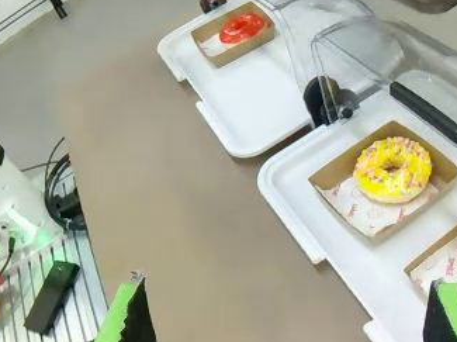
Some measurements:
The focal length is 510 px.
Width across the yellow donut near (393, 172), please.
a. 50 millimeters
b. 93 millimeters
b.
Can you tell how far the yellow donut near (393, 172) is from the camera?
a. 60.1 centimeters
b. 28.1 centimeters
a.
